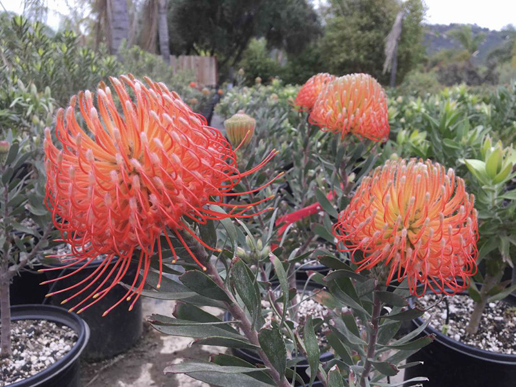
Is the dark green leaf at [207, 367] more than 680 millimeters from where the picture was taken? -> No.
Could you estimate how far point [455, 200] is from the camera? In mm, please. Digits only. -> 422
Please estimate how far the dark green leaf at [207, 367] lies from the pincushion protea flower head at [135, 179]. In mm, please. Digits only. -> 124
Point [511, 233] farther than point [154, 166] by? In mm, please. Digits only. -> 213
